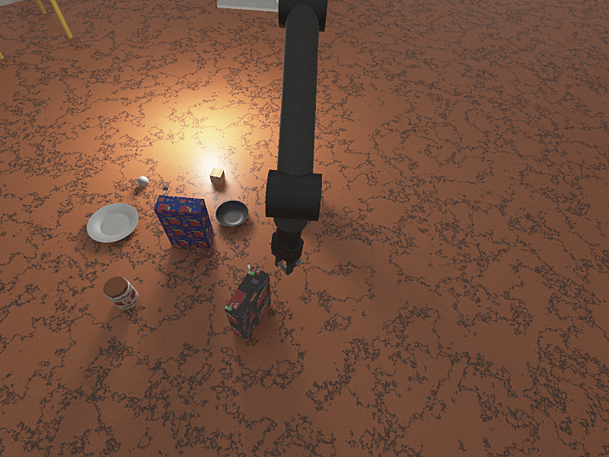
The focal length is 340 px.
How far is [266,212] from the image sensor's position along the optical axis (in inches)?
25.41

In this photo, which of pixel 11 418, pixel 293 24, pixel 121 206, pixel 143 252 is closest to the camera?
pixel 293 24

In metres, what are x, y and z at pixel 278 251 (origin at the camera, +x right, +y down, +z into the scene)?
(-0.061, 0.054, 0.781)

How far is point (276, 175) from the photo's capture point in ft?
2.099

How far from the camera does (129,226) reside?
4.256 feet

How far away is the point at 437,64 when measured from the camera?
6.956 ft

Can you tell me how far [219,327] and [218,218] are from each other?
0.432m

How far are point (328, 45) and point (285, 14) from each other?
1.624m

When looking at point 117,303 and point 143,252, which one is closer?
point 117,303

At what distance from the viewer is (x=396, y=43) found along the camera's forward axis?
88.22 inches

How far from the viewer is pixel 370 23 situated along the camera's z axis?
7.774 ft

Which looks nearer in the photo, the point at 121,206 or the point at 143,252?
the point at 143,252

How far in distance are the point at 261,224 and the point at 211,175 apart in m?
0.309

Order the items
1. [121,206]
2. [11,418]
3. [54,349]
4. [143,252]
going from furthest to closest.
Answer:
[121,206], [143,252], [54,349], [11,418]

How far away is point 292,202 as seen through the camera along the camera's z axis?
63.1cm

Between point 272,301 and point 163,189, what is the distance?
0.683 meters

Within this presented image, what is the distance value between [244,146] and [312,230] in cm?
56.2

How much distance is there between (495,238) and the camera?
1.384 metres

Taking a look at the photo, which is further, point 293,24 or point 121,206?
point 121,206

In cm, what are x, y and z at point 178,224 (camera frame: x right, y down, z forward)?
(-43.0, -1.4, 115.1)

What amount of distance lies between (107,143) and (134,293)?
0.827m

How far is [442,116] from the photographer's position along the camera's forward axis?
1819 mm

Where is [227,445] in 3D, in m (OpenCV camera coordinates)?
(-0.211, 0.596, 0.929)
